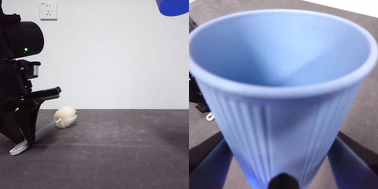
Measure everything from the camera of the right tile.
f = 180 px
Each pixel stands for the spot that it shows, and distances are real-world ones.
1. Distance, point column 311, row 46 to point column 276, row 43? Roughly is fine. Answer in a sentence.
Measured point to point, point column 311, row 46 and point column 276, row 43 are 1 in apart.
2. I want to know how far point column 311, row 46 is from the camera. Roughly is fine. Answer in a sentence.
Point column 311, row 46 lies at roughly 4 in from the camera.
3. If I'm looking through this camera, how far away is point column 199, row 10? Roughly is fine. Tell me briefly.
Point column 199, row 10 sits 29 in from the camera.
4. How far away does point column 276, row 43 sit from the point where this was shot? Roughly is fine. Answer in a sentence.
Seen from the camera, point column 276, row 43 lies at a depth of 4 in.
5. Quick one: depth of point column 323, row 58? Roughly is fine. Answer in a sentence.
In this image, the depth of point column 323, row 58 is roughly 4 in.
